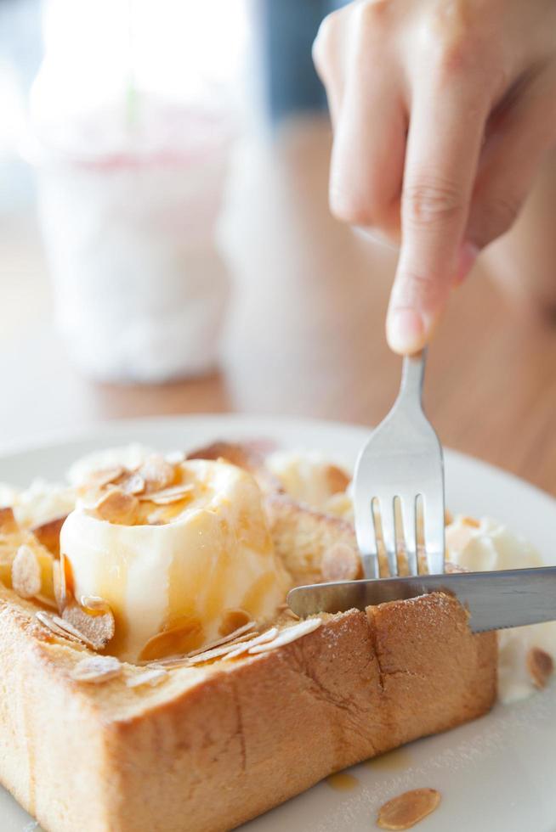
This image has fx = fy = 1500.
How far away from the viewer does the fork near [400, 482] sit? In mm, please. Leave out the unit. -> 381
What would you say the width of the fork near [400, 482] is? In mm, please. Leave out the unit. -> 23
